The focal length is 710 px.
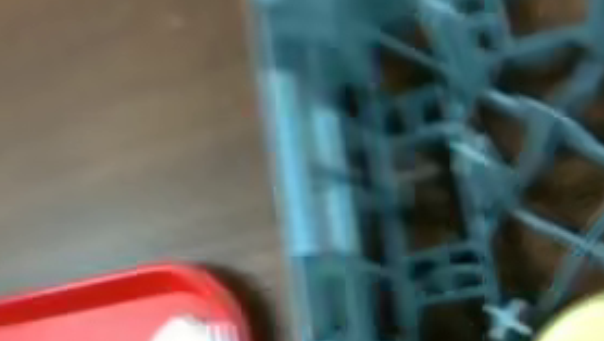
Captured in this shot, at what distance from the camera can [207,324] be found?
340 millimetres

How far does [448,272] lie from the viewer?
292mm

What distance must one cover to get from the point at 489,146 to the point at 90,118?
232 mm

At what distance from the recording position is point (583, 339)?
0.178m

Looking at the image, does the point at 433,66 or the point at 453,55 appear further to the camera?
the point at 433,66

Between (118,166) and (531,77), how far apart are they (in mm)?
222

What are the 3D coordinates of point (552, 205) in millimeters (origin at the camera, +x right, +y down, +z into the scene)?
(102, 15, 291)

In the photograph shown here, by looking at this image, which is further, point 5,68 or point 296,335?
point 5,68

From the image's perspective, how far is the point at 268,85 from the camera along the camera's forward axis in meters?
0.247

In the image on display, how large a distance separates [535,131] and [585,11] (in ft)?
0.187

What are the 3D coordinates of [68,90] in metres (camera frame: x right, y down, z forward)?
(-0.141, -0.048, 0.423)

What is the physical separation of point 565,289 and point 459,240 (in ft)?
0.152

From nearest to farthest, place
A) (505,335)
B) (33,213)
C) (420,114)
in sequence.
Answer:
(505,335), (420,114), (33,213)

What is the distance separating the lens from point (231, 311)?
0.332m

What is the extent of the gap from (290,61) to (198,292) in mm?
137

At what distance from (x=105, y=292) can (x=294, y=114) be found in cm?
17.7

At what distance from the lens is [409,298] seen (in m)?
0.294

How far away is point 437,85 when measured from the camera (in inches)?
12.39

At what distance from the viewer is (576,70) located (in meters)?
0.295

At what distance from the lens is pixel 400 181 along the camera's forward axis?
0.314 meters

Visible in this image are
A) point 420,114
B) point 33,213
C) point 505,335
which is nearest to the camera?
point 505,335

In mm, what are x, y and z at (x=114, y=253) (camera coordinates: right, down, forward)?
(-103, 46, 381)

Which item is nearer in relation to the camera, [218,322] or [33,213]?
[218,322]
